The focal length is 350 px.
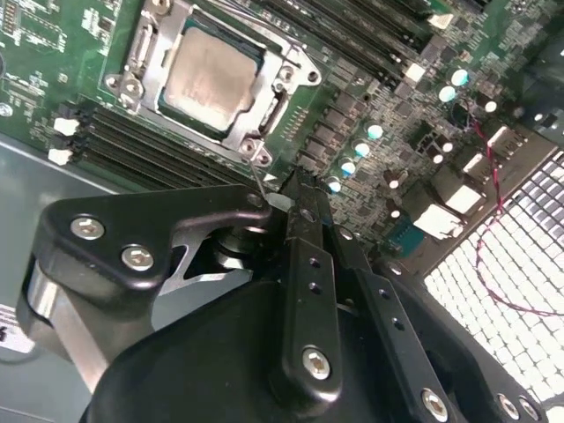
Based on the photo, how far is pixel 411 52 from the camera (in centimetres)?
16.8

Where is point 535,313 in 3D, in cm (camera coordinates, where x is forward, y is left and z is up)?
(14.5, -10.7, -4.3)

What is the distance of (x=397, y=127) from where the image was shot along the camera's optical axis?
0.660 feet

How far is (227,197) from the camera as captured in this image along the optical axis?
0.339 feet

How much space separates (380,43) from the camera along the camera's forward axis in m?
0.175

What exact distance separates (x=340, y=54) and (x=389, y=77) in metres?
0.028

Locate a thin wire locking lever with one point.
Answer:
(256, 176)

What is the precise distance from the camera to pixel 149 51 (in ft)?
0.578

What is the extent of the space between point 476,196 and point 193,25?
17.3cm

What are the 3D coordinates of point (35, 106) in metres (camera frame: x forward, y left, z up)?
(0.200, 0.141, 0.060)

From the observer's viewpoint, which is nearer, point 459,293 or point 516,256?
point 516,256

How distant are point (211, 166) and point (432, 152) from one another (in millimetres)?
131

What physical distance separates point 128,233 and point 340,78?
0.493 feet

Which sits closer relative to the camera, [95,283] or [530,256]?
[95,283]

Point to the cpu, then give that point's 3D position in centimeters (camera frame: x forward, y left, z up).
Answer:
(211, 74), at (18.0, 3.5, 7.0)

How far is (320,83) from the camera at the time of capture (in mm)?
189

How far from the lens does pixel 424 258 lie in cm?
21.9

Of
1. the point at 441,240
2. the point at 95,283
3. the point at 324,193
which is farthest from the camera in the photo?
the point at 441,240

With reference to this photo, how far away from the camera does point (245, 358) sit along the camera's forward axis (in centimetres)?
6.5
